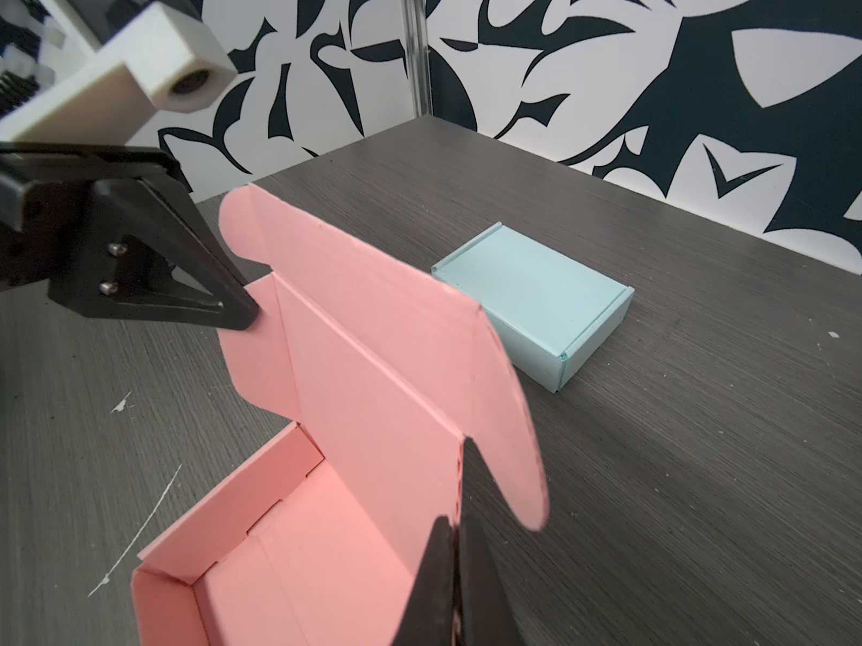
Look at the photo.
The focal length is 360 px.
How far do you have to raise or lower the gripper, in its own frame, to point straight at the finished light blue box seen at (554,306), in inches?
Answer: 1.4 in down
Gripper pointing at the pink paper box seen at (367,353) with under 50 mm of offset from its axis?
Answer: Yep
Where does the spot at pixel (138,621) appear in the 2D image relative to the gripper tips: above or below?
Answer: Below
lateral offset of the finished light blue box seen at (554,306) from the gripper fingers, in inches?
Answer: 3.3 in right
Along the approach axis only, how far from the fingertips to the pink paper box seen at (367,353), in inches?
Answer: 2.2 in
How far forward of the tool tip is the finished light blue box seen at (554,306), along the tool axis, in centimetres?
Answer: 21.6 cm
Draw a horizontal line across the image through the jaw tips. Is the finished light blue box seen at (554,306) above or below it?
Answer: Above
